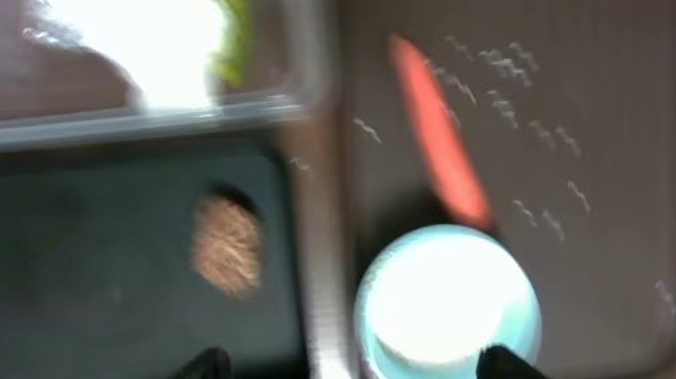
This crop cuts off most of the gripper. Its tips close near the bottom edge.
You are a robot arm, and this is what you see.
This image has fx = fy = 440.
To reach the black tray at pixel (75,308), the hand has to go left.
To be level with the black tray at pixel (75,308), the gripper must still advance 163 millimeters.
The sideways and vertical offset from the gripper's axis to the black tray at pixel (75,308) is 190 millimeters to the left and 114 millimeters down.
